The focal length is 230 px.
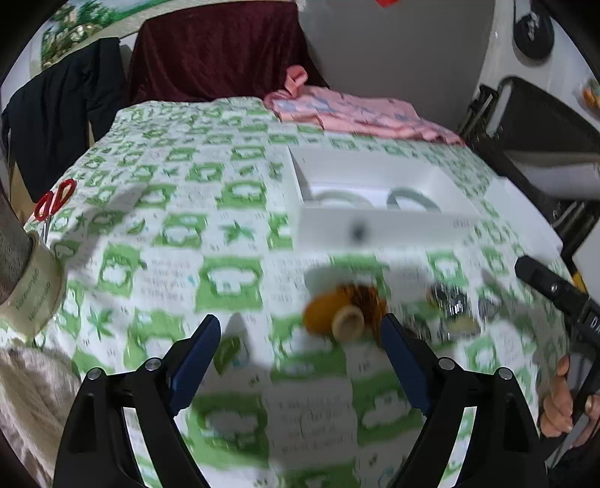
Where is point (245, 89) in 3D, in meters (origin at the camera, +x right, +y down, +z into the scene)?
(-0.136, -0.402, 0.443)

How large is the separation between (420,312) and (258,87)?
0.564 meters

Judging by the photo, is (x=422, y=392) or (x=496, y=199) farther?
(x=496, y=199)

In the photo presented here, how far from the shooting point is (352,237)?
0.564 feet

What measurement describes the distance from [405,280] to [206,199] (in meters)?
0.190

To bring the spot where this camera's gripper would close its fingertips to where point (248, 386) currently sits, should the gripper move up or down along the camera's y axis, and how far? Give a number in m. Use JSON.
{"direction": "down", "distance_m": 0.037}

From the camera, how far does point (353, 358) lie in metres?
0.127

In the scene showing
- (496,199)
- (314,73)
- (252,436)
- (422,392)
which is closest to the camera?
(422,392)

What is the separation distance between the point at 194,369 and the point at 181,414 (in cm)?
4.9

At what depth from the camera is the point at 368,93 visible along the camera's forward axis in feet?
2.124

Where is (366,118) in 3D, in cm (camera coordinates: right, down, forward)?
(13.8, -29.2, 41.4)

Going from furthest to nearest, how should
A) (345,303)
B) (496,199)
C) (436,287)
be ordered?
(496,199), (436,287), (345,303)

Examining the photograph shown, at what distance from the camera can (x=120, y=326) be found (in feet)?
0.369

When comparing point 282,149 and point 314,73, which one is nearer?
point 282,149

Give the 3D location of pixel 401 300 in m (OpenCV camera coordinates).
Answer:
(0.074, 0.033, 0.159)

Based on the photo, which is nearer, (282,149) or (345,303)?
(345,303)

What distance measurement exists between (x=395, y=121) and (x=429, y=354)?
497 millimetres

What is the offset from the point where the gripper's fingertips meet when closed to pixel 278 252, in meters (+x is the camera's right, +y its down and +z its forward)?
(-0.018, -0.037, 0.042)

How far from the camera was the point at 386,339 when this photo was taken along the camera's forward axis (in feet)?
0.328

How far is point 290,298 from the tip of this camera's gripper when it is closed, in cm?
2.1

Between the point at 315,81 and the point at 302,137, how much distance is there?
18.44 inches

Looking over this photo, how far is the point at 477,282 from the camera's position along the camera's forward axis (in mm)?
179

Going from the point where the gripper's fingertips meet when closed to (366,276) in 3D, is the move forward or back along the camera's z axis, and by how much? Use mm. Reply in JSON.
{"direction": "forward", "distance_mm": 38}

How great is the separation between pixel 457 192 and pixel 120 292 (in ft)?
1.071

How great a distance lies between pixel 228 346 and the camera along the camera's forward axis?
122 mm

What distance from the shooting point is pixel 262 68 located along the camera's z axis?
40.7cm

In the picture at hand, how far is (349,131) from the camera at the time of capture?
35.7 centimetres
